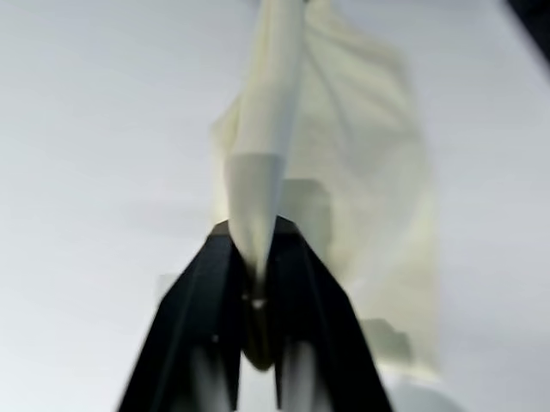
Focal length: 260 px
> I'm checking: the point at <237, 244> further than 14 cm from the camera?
no
